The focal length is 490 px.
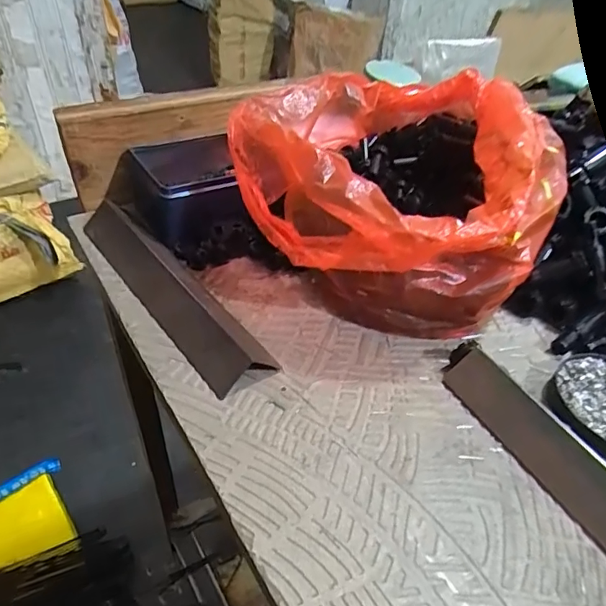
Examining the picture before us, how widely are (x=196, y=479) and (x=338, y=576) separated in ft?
3.378

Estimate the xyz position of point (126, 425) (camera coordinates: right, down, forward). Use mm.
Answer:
(-435, 300, 1212)

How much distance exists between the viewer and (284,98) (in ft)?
1.364

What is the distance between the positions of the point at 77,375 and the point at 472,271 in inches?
48.68

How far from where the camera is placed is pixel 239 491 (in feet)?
0.927

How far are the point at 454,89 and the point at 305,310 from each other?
28.0 cm

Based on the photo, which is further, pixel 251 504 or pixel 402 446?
pixel 402 446

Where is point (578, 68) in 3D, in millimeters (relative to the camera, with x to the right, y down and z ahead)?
(377, -320, 673)

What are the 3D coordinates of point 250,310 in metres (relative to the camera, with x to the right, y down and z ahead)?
(-0.043, 0.006, 0.400)

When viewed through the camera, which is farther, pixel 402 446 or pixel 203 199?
pixel 203 199

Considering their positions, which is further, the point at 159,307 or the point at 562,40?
the point at 562,40

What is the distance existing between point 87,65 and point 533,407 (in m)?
2.304

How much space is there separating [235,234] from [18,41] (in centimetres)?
193.6

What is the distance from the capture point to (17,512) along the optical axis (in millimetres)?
1045

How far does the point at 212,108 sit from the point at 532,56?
1.677 ft

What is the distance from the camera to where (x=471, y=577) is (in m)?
0.258

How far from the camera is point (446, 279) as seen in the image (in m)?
0.357

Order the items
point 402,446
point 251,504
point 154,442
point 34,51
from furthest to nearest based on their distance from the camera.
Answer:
point 34,51 > point 154,442 > point 402,446 > point 251,504

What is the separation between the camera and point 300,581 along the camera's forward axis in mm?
250

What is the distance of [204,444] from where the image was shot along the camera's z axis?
30.3 centimetres

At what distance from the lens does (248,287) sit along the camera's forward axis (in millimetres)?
422

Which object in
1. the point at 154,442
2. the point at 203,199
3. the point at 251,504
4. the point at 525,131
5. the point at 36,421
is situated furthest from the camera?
the point at 36,421

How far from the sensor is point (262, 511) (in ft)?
0.899
